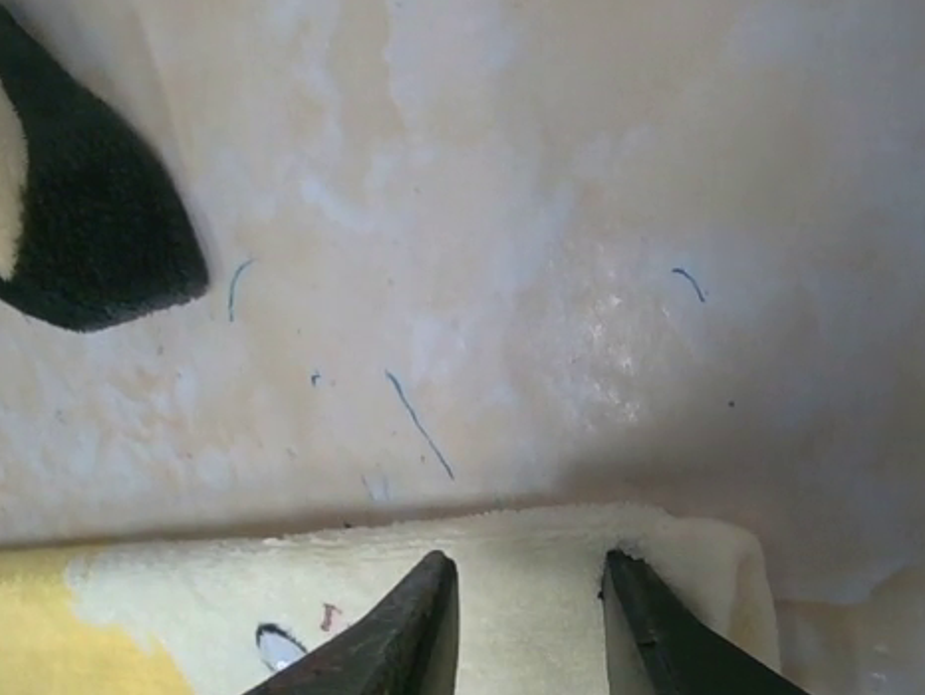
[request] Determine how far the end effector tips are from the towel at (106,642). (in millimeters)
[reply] 201 mm
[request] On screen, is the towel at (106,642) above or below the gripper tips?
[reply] below
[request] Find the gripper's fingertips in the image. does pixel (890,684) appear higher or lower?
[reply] lower
